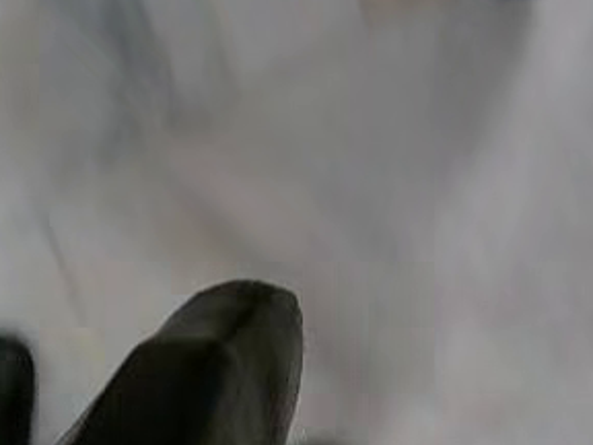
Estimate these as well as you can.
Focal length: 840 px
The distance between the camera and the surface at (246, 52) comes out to 65 centimeters.
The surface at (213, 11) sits 66 centimeters from the camera.
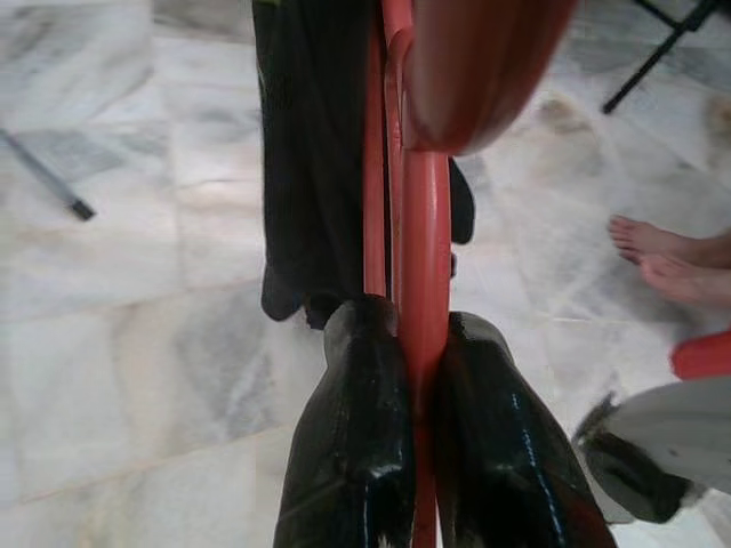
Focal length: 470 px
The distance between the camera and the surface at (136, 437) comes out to 68 centimeters.
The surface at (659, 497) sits 35 centimeters from the camera.
